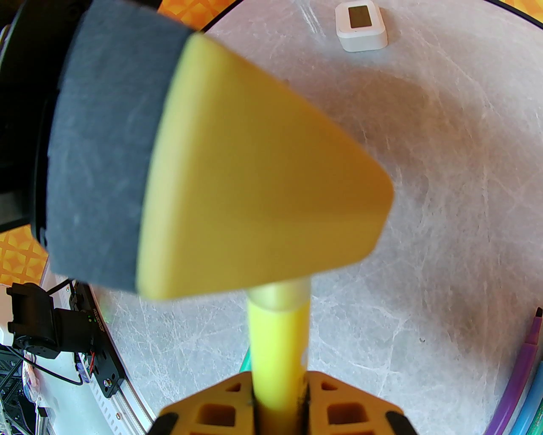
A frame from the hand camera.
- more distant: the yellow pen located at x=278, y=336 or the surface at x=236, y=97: the yellow pen located at x=278, y=336
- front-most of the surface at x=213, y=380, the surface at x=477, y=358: the surface at x=477, y=358
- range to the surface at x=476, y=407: 5in
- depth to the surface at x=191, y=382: 9in
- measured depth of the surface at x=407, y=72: 9in
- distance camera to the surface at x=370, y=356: 7in
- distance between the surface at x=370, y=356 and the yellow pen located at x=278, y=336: 6in
